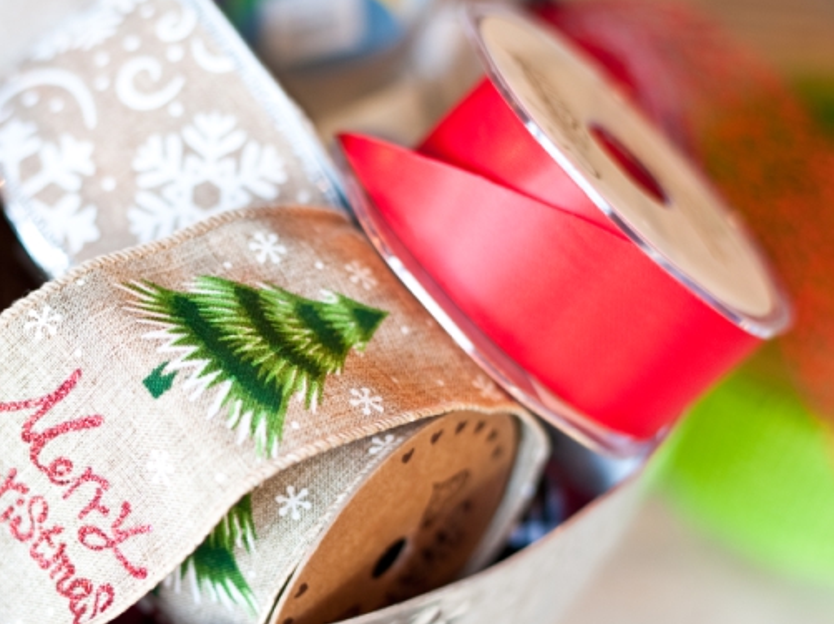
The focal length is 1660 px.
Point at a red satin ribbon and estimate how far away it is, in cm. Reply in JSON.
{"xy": [547, 269], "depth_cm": 39.8}
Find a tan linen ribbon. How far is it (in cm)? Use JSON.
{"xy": [125, 440], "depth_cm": 35.3}
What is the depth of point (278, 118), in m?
0.41
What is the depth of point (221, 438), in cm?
34.9
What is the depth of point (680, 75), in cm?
58.4
